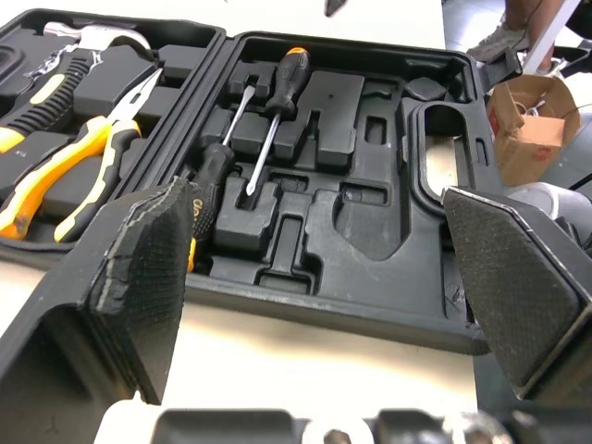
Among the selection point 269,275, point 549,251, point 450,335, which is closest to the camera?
point 549,251

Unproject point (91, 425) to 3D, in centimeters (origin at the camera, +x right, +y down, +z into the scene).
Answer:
(-3.5, 3.5, 6.2)

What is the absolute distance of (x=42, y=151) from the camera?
214 mm

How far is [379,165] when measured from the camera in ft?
0.771

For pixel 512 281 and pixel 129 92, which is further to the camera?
pixel 129 92

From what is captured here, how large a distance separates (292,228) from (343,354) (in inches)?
2.87

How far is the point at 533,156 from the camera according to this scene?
3.540 feet

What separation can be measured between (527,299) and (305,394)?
0.125 meters

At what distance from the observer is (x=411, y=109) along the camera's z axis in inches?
9.70

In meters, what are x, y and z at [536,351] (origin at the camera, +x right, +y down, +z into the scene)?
(0.044, 0.023, 0.065)

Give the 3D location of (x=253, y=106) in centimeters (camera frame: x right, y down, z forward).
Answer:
(-3.0, -8.5, 26.7)

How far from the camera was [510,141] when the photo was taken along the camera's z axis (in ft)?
3.455

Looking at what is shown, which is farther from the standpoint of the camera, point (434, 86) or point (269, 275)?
point (434, 86)

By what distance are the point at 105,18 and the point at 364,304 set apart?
1.049 ft

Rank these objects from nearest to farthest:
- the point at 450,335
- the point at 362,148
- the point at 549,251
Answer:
the point at 549,251 → the point at 450,335 → the point at 362,148

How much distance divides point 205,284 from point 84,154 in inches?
4.81

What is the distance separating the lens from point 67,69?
0.263 metres

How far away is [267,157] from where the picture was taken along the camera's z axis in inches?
9.09

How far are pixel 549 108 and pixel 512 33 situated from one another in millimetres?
456

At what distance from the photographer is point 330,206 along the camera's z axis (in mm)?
200

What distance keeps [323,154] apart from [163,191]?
0.496 ft

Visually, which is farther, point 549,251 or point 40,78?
point 40,78

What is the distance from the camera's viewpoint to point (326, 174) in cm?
22.9
